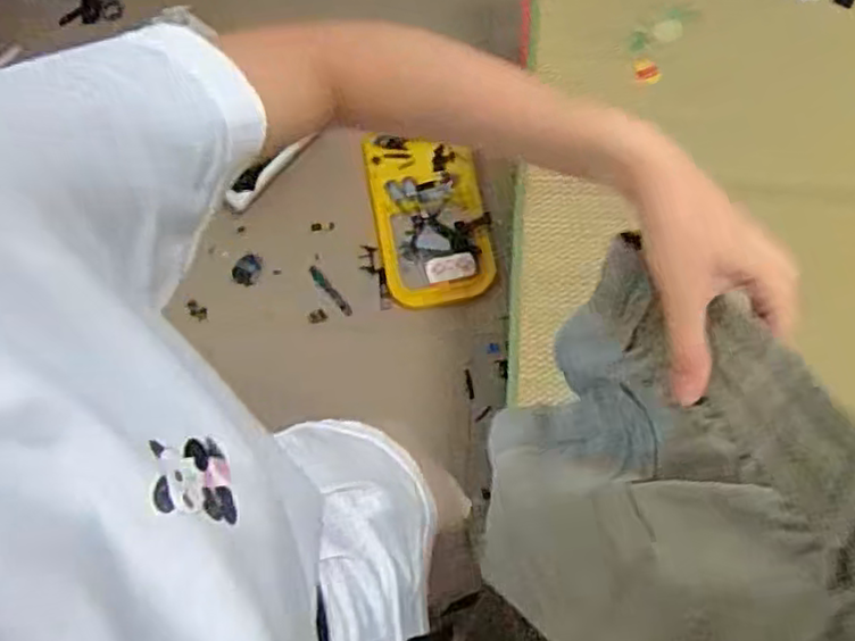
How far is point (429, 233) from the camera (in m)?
1.537
